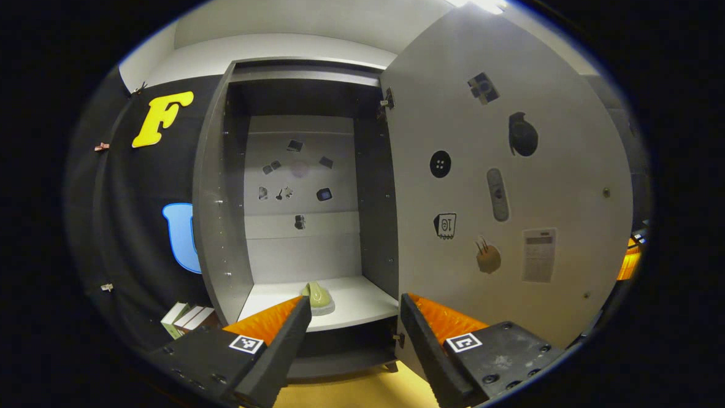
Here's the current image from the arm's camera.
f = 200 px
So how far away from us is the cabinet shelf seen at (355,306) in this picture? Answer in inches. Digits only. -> 14.8
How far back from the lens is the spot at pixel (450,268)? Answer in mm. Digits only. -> 235
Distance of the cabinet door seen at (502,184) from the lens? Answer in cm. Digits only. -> 16.7
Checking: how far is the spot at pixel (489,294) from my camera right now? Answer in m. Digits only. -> 0.169
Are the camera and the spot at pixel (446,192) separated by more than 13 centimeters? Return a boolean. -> True
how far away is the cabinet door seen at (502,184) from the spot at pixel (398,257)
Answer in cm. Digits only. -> 27.6
